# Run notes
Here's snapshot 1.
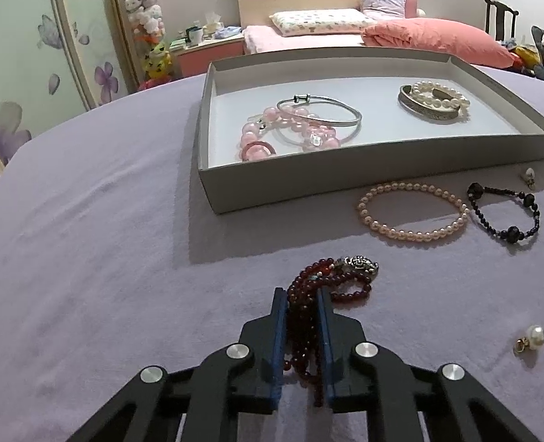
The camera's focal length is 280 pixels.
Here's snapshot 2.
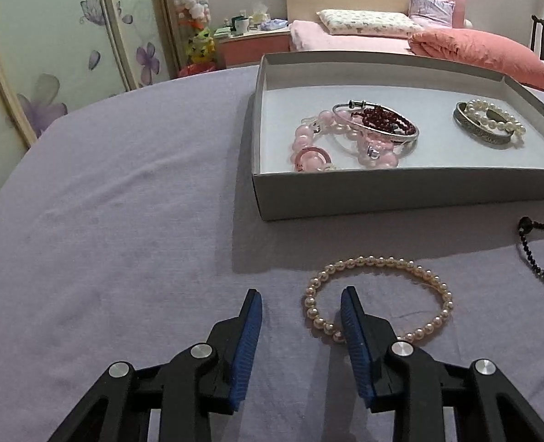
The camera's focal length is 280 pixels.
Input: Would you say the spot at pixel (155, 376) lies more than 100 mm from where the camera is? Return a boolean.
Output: false
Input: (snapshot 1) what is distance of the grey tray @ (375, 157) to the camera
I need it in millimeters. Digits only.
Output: 150
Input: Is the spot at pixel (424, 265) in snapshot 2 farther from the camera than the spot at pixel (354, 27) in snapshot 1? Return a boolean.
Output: false
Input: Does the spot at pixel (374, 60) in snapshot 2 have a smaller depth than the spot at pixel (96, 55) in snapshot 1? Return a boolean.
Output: true
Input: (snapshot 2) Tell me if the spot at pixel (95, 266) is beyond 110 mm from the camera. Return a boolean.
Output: true
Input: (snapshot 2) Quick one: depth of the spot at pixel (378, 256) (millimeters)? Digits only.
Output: 136
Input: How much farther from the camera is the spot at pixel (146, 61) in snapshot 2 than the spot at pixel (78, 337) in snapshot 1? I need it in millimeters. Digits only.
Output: 1243
